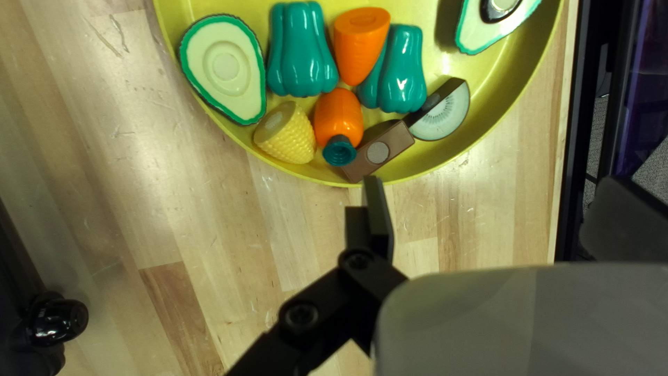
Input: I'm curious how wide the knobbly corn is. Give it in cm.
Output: 4.2
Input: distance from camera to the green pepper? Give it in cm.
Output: 22.5
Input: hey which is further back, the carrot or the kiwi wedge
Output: kiwi wedge
